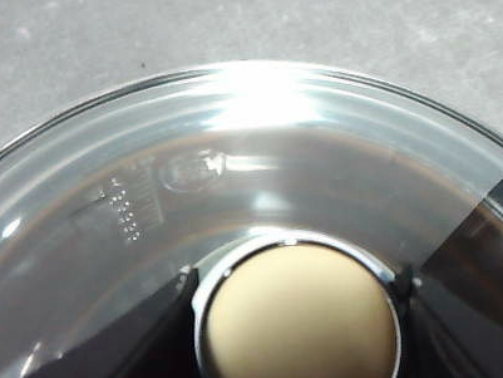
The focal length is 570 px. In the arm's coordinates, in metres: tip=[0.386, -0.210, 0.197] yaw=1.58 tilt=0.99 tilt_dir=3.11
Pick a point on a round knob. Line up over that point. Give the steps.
Round knob: pixel (300, 339)
Spot straight below the gripper: (297, 285)
Offset right in the picture ≈ -0.001 m
Offset up in the picture ≈ -0.018 m
Picture right, in the arm's axes = (cos(yaw), sin(yaw)) = (cos(1.58), sin(1.58)) = (-0.009, 1.000)
Picture up, in the arm's axes = (-sin(yaw), cos(yaw)) = (-1.000, -0.009)
Move = offset right × picture right + offset up × picture up = -0.001 × (-0.009, 1.000) + (-0.018) × (-1.000, -0.009) = (0.018, -0.001) m
Target = tip + move = (0.386, -0.210) + (0.018, -0.001) = (0.404, -0.211) m
Distance to move = √(0.018² + (-0.001)²) = 0.018 m
Lined up already (within 0.02 m)? 0.018 < 0.02, so yes
